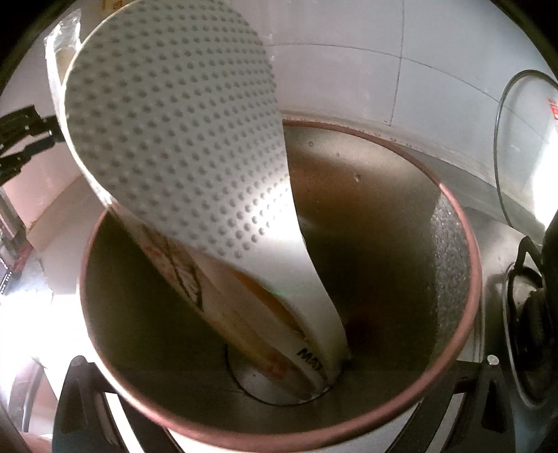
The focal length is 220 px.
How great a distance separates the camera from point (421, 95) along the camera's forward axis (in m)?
0.199

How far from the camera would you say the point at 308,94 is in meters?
0.281

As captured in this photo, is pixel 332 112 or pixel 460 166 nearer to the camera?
pixel 460 166

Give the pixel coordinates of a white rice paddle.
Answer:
[174, 122]

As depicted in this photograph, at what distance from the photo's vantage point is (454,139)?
8.40 inches

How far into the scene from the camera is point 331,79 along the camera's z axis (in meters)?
0.247

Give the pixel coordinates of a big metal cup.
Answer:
[450, 279]

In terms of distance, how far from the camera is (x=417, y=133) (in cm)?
24.2

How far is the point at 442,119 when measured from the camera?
0.675 ft

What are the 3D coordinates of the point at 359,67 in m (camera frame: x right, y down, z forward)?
(0.106, -0.249, 0.213)

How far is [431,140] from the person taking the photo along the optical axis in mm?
236

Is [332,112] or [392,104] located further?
[332,112]

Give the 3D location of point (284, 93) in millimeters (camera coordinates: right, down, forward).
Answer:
(0, -252, 296)

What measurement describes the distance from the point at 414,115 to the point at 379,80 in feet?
0.231

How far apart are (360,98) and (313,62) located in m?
0.090

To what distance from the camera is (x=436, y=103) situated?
0.635ft

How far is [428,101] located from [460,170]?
0.362 ft

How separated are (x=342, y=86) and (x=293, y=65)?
0.276 feet
